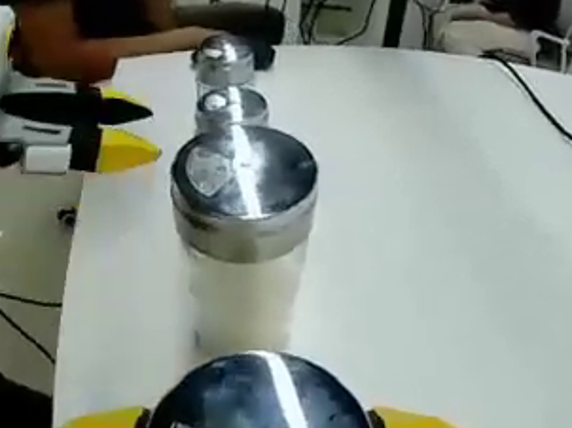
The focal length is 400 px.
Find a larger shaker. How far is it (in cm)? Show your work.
Pixel: (245, 182)
Endpoints: (182, 239), (307, 239)
Span in pixels = 307 - 182 = 125 px
Real span: about 4.6 cm
Distance from the camera = focal length * real span / span in pixels = 400 * 4.6 / 125 = 14.7 cm
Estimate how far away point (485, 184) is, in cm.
33.2
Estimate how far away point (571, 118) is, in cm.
45.5
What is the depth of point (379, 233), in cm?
28.7
